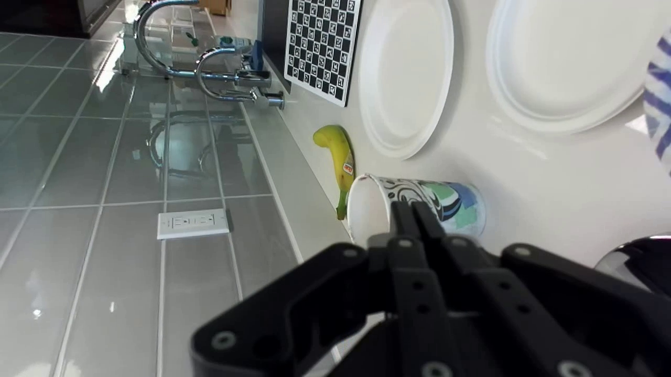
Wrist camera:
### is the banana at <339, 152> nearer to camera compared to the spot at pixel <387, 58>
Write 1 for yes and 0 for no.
0

